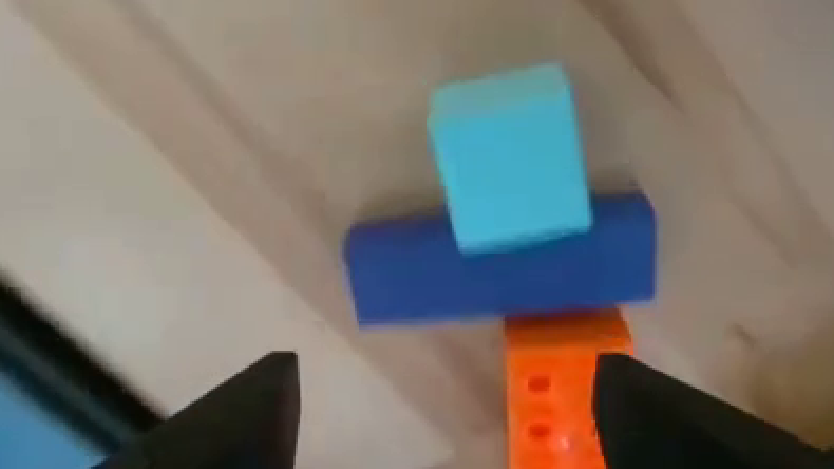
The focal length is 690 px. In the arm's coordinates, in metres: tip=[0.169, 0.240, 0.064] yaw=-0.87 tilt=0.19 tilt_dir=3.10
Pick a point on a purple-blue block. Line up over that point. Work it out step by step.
Purple-blue block: at (419, 284)
Spot straight below the gripper: (466, 237)
Gap right in the picture ~ -0.011 m
Gap up in the picture ~ -0.017 m
Picture right, in the arm's axes = (cos(yaw), sin(yaw)) = (cos(-0.87), sin(-0.87)) = (0.645, -0.764)
Picture up, in the arm's axes = (-sin(yaw), cos(yaw)) = (0.764, 0.645)
Move = gap right * picture right + gap up * picture up = -0.011 * (0.645, -0.764) + (-0.017) * (0.764, 0.645) = (-0.020, -0.003) m
Target = tip + move = (0.169, 0.240) + (-0.020, -0.003) = (0.149, 0.237) m
Length of the move = sqrt((-0.020)**2 + (-0.003)**2) = 0.02022 m
Lined up before moving (within 0.02 m)? 0.02022 >= 0.02, so no
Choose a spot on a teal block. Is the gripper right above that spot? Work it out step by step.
Teal block: at (503, 115)
Spot straight below the gripper: (466, 237)
Gap right in the picture ~ 0.006 m
Gap up in the picture ~ 0.027 m
Picture right, in the arm's axes = (cos(yaw), sin(yaw)) = (cos(-0.87), sin(-0.87)) = (0.645, -0.764)
Picture up, in the arm's axes = (-sin(yaw), cos(yaw)) = (0.764, 0.645)
Move = gap right * picture right + gap up * picture up = 0.006 * (0.645, -0.764) + 0.027 * (0.764, 0.645) = (0.024, 0.013) m
Target = tip + move = (0.169, 0.240) + (0.024, 0.013) = (0.193, 0.253) m
Length of the move = sqrt(0.024**2 + 0.013**2) = 0.027 m
Lined up (within 0.02 m)? 0.027 >= 0.02, so no
